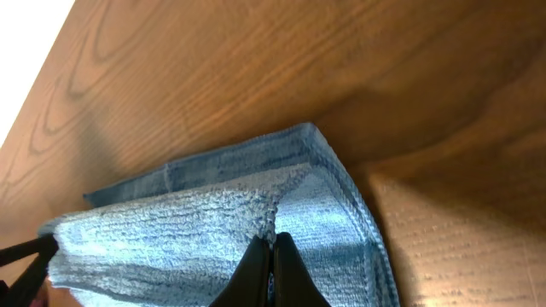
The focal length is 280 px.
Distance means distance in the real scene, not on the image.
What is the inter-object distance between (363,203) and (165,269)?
0.467 feet

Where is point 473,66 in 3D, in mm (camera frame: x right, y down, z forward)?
(79, -33, 107)

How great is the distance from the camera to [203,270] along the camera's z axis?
0.552 feet

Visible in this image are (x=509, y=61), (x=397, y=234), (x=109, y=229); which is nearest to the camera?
(x=509, y=61)

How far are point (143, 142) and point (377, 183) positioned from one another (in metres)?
0.207

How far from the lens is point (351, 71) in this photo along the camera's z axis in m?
0.136

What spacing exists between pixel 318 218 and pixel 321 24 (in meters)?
0.101

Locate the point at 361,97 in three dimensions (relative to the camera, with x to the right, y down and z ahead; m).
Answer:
(0.044, -0.026, 0.133)

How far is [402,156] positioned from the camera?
122 mm

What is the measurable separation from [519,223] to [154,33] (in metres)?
0.271

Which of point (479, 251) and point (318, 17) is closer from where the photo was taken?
point (479, 251)

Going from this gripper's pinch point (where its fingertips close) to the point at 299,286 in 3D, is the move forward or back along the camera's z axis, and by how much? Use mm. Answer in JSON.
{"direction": "back", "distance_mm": 36}

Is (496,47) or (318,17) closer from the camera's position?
(496,47)

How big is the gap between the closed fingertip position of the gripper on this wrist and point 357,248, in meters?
0.056

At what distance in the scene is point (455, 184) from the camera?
0.110 metres

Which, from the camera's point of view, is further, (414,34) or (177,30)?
(177,30)

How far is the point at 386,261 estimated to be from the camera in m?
0.123

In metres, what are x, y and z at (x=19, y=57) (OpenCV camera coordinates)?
(-0.405, -0.153, 0.442)

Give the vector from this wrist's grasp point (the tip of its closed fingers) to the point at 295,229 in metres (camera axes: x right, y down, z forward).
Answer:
(0.013, 0.006, 0.050)

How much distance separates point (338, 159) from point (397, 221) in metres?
0.038

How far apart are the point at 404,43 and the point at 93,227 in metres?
0.251

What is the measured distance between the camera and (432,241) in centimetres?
11.5

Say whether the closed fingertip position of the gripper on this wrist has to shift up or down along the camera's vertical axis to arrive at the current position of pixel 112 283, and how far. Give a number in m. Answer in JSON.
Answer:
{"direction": "down", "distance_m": 0.070}

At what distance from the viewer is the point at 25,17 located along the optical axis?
0.386 meters

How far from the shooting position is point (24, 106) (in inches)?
20.00

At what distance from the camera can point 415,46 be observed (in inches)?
4.68

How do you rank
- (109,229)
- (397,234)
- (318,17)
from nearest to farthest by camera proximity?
(397,234) → (318,17) → (109,229)
